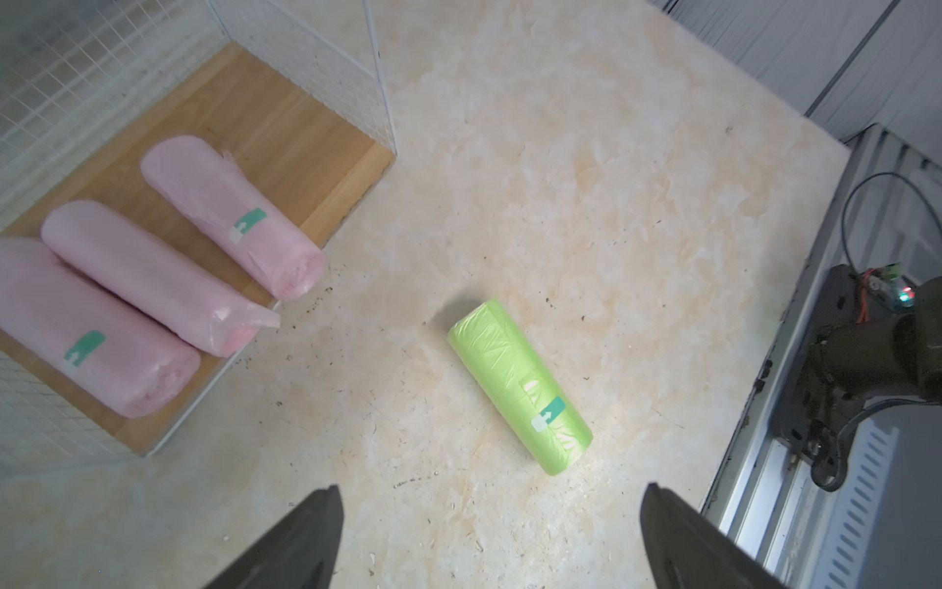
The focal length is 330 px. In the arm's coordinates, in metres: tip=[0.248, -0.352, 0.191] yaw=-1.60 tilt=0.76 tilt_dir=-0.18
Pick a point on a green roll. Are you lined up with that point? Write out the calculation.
Green roll: at (488, 342)
Going straight down, the gripper lands at: (451, 444)
Error right in the picture ≈ 0.024 m
Error up in the picture ≈ 0.069 m
Picture right, in the arm's axes = (cos(yaw), sin(yaw)) = (cos(-1.60), sin(-1.60)) = (-0.029, -1.000)
Picture up, in the arm's axes = (-sin(yaw), cos(yaw)) = (1.000, -0.029)
Move = error right × picture right + error up × picture up = 0.024 × (-0.029, -1.000) + 0.069 × (1.000, -0.029) = (0.068, -0.026) m
New position = tip + move = (0.248, -0.352) + (0.068, -0.026) = (0.316, -0.378) m
Distance to move = √(0.068² + (-0.026)²) = 0.073 m
Lined up (within 0.02 m)? 0.073 ≥ 0.02, so no
